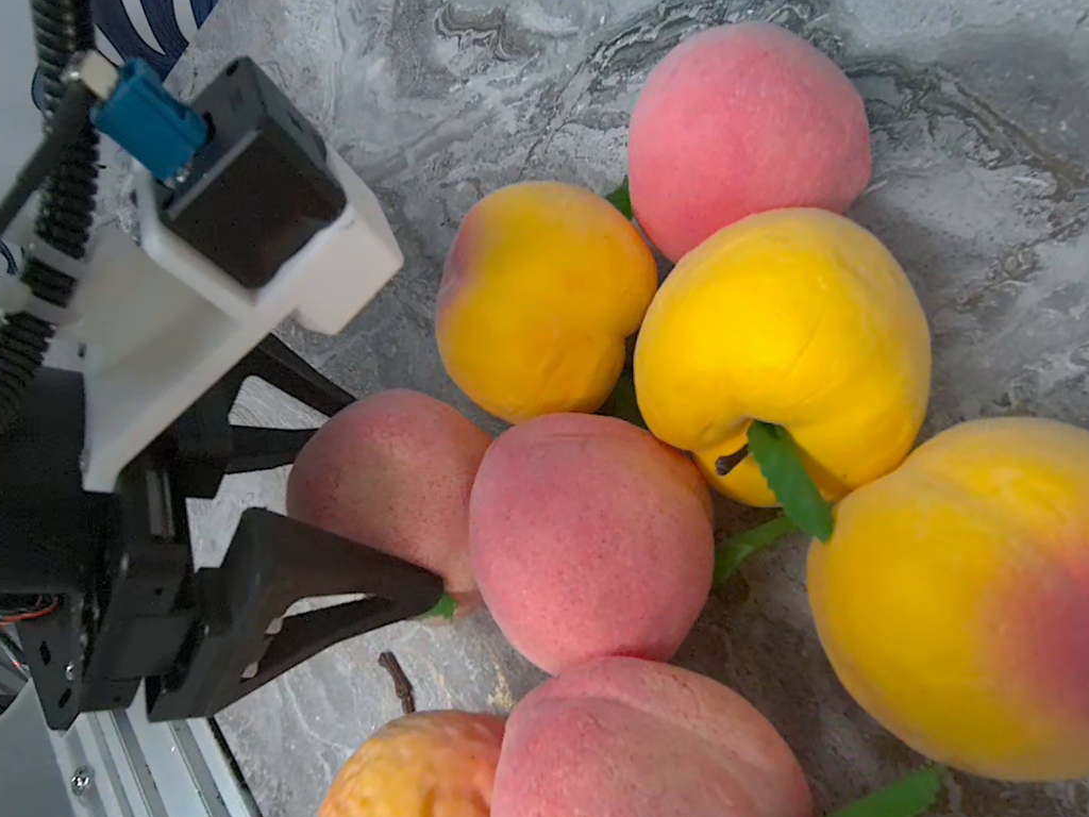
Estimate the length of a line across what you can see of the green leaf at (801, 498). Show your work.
True size: about 3.4 cm
Edges: (756, 421), (826, 542)
Size in the image = sqrt((826 - 756)^2 + (542 - 421)^2) = 140 px
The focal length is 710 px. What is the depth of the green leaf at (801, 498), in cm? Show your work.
Distance from the camera = focal length * true size / size in the image = 710 * 3.4 / 140 = 17.2 cm
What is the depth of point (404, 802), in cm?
20.6
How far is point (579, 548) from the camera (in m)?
0.197
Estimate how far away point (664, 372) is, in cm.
20.0
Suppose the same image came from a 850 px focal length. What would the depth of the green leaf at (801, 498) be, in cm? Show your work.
Distance from the camera = focal length * true size / size in the image = 850 * 3.4 / 140 = 20.6 cm
